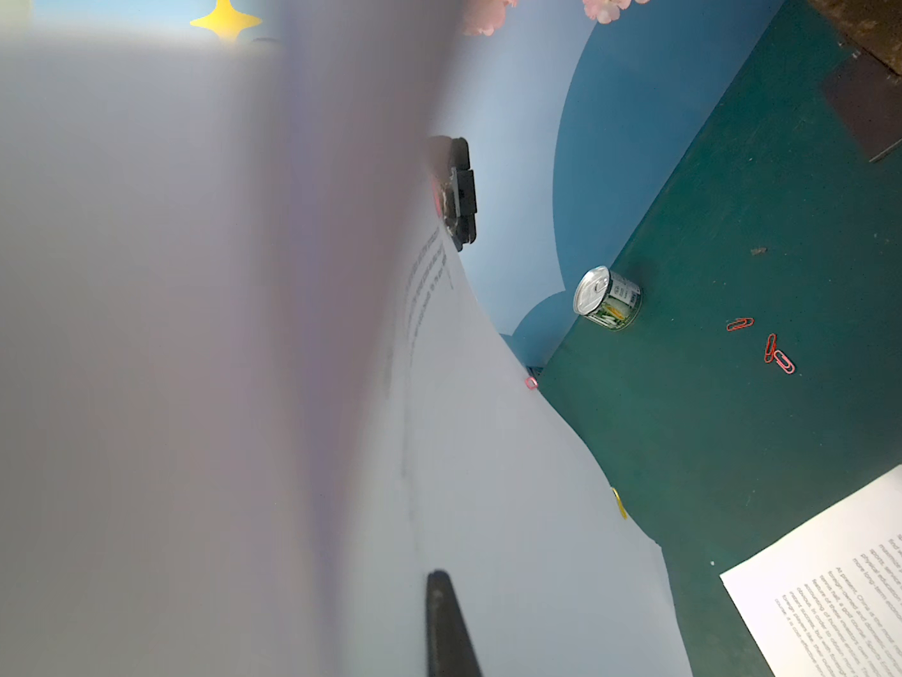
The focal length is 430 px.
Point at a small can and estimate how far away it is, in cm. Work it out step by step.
Location: (608, 294)
Edges: (579, 284), (637, 313)
Size in the image = sqrt((637 - 579)**2 + (313 - 284)**2) = 65 px
Physical size ~ 9.2 cm
Depth = focal length * physical size / size in the image = 430 * 9.2 / 65 = 60.9 cm
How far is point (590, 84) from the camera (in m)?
0.662
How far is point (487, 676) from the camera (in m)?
0.092
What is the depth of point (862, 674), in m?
0.294
